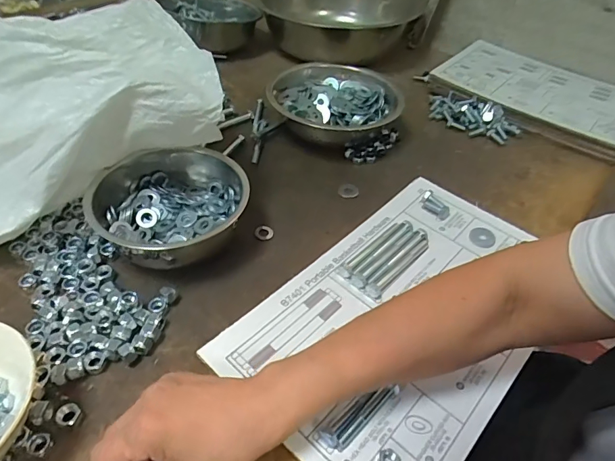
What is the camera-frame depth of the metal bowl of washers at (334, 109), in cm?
67.4
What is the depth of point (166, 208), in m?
0.453
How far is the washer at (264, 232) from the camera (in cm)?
52.2
